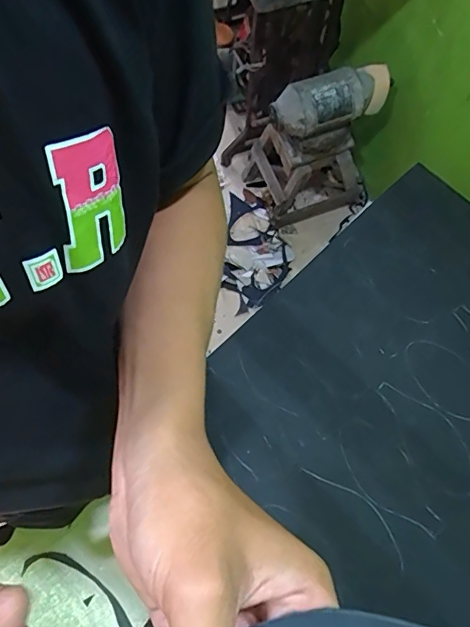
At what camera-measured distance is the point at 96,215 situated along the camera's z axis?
0.24m

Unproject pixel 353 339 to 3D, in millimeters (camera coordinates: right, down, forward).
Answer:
(174, 37, 716)

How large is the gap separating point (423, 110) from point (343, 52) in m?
0.38

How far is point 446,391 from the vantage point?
27.03 inches

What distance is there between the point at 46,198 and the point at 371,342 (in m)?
0.58

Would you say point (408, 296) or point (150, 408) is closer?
point (150, 408)

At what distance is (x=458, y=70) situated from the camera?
1128mm

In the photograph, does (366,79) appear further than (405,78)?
No

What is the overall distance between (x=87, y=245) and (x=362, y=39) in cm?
146.0

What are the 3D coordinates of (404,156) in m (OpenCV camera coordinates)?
(0.483, -0.449, 1.398)

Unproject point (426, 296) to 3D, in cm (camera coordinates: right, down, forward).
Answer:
(28.4, -2.6, 72.7)

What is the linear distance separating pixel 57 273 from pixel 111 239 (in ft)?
0.11

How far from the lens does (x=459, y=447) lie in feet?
2.18

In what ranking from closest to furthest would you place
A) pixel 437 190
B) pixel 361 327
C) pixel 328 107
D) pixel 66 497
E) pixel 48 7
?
pixel 48 7
pixel 66 497
pixel 361 327
pixel 437 190
pixel 328 107

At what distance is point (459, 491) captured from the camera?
0.65 metres

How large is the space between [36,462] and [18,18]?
0.26 meters

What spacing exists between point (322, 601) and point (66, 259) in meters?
0.19

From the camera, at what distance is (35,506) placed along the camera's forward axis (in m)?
0.36

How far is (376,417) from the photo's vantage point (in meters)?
0.68

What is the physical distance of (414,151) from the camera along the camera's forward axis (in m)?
1.36

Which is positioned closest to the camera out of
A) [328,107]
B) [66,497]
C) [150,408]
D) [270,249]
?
[150,408]

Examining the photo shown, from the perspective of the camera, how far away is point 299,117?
115.9 cm
